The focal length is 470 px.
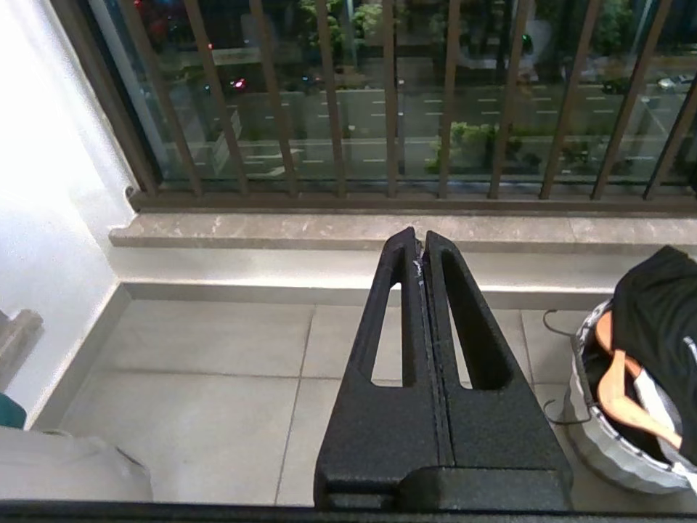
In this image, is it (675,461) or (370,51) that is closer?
(675,461)

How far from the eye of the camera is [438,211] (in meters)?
1.193

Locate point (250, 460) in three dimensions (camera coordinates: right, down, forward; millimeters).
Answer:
(-222, 455, 1099)

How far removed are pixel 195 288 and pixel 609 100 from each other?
1.154 metres

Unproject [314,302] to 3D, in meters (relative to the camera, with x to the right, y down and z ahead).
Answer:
(-0.095, 0.116, 1.380)

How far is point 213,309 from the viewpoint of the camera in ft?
4.634

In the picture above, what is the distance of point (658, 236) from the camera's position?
1.092 m

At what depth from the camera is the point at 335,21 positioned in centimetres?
92.6

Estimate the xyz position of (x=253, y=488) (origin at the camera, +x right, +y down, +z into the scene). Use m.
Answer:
(-0.207, 0.498, 1.056)

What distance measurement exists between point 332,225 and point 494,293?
18.69 inches

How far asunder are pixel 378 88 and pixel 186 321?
0.838m

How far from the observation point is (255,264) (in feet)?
4.320

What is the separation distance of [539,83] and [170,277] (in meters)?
1.085

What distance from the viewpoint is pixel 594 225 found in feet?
3.716

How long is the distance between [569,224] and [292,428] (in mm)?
835

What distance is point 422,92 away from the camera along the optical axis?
1.014 metres

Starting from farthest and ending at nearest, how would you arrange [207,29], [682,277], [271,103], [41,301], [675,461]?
[41,301] > [271,103] > [207,29] > [682,277] > [675,461]

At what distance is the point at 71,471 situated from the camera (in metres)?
0.450

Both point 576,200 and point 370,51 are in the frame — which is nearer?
point 370,51

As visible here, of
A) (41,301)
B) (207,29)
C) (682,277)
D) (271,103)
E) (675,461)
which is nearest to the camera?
(675,461)

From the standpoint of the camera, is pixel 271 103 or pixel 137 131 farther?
pixel 137 131

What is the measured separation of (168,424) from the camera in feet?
3.872

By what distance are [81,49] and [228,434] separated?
35.73 inches
